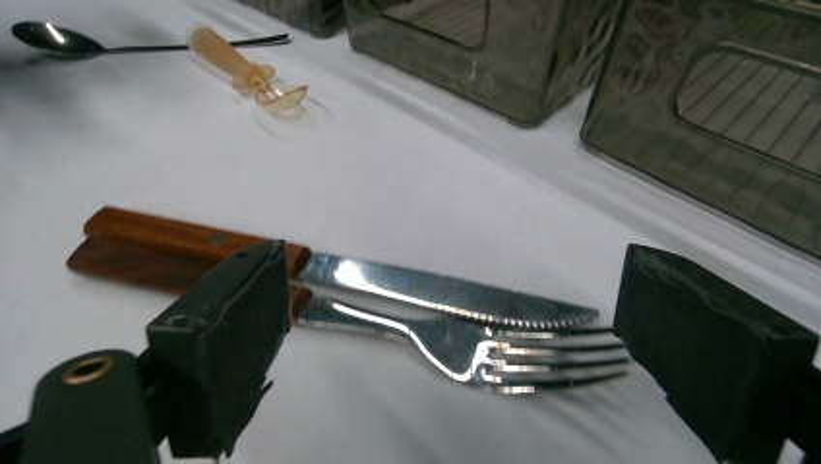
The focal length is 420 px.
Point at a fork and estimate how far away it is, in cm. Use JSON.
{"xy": [506, 362], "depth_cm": 13.5}
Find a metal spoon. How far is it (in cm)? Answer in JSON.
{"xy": [64, 43], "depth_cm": 28.8}
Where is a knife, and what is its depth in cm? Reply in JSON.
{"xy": [121, 229], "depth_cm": 16.8}
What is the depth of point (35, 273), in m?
0.169
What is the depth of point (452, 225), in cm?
17.6
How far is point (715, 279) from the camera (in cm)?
7.6
